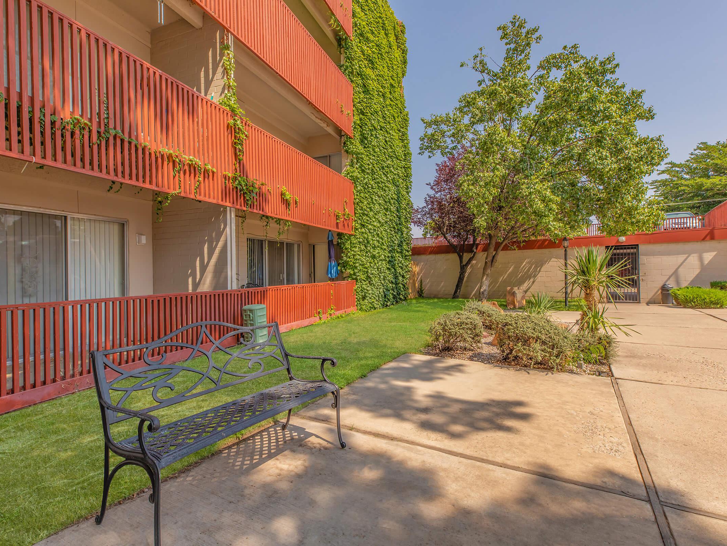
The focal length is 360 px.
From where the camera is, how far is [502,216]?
1417 cm

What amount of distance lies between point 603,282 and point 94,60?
317 inches

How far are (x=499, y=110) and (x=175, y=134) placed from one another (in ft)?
39.7

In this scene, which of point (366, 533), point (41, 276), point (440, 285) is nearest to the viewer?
point (366, 533)

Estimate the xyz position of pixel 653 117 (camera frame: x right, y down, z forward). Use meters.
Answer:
(10.98, -5.89, 13.99)

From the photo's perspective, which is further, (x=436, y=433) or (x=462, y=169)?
(x=462, y=169)

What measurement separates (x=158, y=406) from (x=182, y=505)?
60 cm

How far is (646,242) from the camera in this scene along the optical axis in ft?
52.0

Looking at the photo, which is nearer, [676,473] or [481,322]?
[676,473]

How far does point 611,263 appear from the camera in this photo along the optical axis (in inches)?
672

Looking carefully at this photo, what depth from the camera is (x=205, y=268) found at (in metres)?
7.43

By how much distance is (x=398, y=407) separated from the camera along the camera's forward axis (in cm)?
371

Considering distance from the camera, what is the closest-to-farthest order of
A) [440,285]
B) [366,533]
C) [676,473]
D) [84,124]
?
[366,533]
[676,473]
[84,124]
[440,285]

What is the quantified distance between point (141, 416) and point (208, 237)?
20.2ft

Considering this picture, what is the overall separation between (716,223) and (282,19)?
21943 mm

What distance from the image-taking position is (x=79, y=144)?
4415 mm

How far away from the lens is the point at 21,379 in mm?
4073

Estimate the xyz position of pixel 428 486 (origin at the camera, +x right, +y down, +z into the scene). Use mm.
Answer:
(410, 1354, 2315)

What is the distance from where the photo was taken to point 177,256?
7615mm

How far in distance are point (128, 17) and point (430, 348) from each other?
8611 mm

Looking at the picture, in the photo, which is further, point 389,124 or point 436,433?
point 389,124

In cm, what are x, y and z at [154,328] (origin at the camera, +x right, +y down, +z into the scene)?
(-321, 85, 552)

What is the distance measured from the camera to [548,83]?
1295 centimetres
